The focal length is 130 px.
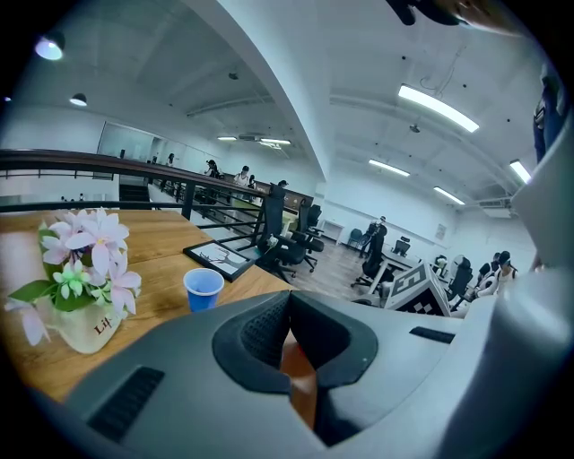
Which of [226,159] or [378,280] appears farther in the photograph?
[226,159]

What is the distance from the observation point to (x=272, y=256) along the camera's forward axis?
1.470 metres

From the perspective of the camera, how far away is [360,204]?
4.758 meters

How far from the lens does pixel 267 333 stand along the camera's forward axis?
0.075 meters

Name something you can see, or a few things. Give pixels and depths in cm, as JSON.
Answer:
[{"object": "blue cup", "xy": [203, 289], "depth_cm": 23.7}]

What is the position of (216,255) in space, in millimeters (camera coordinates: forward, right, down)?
(433, -243, 100)

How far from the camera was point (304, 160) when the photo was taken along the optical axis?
5.020 m

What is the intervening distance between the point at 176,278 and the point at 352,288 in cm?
253.5

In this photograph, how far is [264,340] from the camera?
71 mm

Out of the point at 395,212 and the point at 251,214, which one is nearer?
the point at 251,214

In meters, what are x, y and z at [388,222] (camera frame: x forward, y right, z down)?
(4.433, 3.848, -0.131)

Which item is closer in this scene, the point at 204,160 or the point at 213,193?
the point at 213,193

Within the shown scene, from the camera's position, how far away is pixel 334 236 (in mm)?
5086

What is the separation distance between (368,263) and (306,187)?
3.813 metres

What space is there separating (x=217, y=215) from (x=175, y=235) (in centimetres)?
307.1

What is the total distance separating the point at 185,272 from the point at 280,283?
0.286 metres

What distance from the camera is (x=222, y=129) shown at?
485.2cm

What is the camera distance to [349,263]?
3414mm
